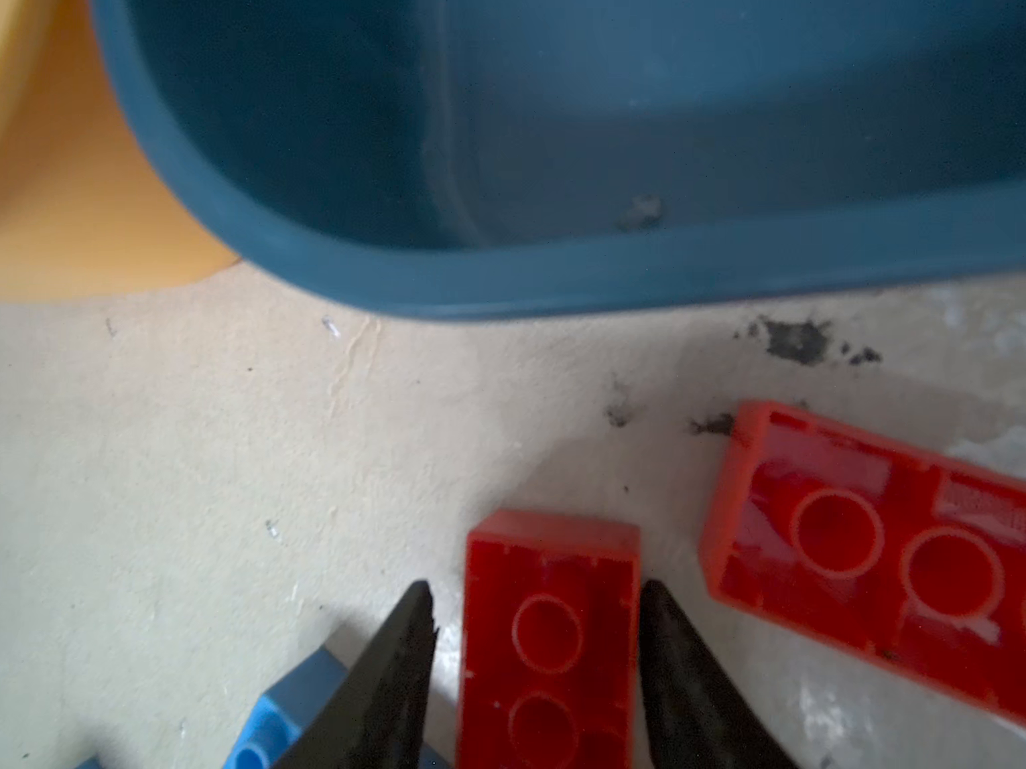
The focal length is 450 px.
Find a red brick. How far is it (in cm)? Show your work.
Location: (547, 688)
Opposite edges: (463, 638), (637, 646)
Size in the image = √((637 − 463)² + (646 − 638)²) = 174 px
Actual size ≈ 3.3 cm
Depth = focal length × actual size / size in the image = 450 × 3.3 / 174 = 8.5 cm
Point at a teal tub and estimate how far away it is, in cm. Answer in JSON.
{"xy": [526, 285], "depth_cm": 3.9}
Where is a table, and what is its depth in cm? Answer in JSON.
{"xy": [179, 453], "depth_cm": 13.2}
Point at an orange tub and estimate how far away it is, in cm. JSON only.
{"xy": [39, 208], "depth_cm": 7.3}
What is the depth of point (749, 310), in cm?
9.7
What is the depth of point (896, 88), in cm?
9.0
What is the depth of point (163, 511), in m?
0.132
